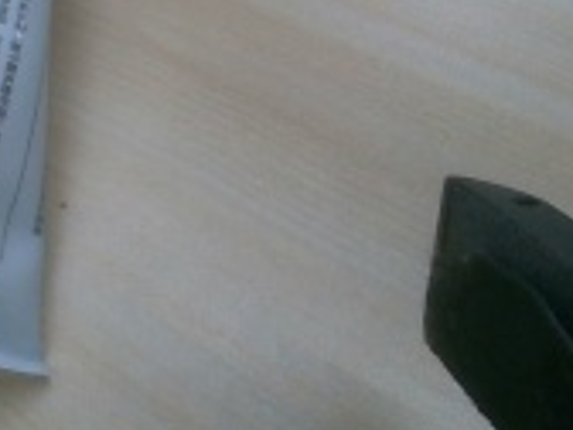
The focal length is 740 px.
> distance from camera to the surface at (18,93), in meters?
0.136 meters
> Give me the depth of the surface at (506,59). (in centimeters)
17.9 centimeters
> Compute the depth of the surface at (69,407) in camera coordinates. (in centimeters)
13.3 centimeters
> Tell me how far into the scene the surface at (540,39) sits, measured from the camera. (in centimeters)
18.3 centimeters
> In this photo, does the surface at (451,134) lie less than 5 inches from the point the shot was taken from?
no
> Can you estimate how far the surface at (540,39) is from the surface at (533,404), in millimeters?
120 millimeters
